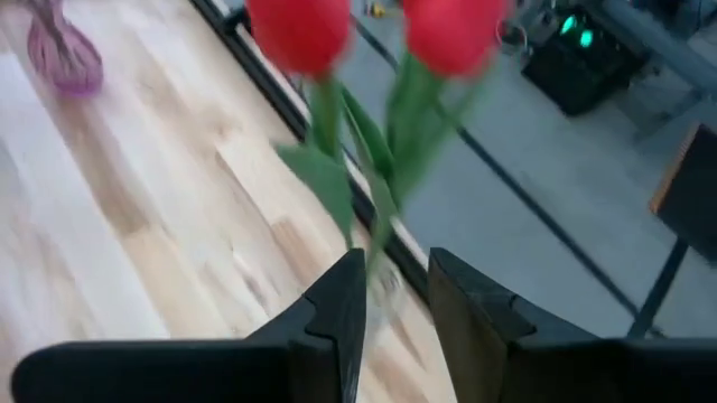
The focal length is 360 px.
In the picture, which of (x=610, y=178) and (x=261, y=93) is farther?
(x=610, y=178)

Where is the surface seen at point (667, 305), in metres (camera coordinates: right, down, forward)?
(1.492, 0.500, 1.759)

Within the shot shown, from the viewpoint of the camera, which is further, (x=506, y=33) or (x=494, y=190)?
(x=506, y=33)

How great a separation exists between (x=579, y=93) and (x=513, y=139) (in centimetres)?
62.5

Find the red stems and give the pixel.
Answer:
[375, 213]

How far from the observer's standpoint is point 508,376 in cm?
5.9

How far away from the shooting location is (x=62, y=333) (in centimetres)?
29.5

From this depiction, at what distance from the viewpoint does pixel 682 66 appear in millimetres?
2068

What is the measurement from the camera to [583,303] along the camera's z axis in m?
1.59

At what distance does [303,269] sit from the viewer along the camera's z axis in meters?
0.39

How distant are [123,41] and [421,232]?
48.64 inches

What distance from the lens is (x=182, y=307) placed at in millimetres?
333

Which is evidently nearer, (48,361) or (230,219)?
(48,361)

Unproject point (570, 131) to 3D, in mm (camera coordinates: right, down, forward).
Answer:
(1299, -452, 2254)

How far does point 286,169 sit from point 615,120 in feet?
9.20

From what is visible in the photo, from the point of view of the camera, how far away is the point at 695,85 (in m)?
2.07

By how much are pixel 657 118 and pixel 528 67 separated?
106.5 cm

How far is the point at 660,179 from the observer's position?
7.544ft
